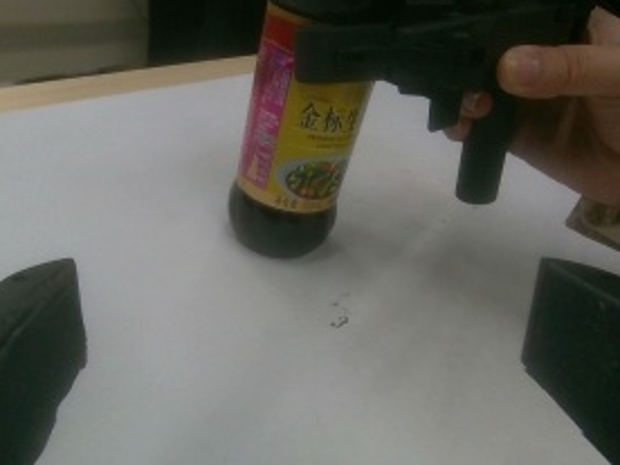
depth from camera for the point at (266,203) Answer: 26.5 centimeters
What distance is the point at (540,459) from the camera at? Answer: 21.7 centimeters
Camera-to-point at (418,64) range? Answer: 21.3 centimeters
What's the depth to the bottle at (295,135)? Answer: 24.3 centimeters
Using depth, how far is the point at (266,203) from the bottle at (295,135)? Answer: 4.2 centimeters
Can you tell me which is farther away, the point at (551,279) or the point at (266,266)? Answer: The point at (266,266)
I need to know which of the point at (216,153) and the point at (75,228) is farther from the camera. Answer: The point at (216,153)
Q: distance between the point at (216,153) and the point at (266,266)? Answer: 13.8 centimeters
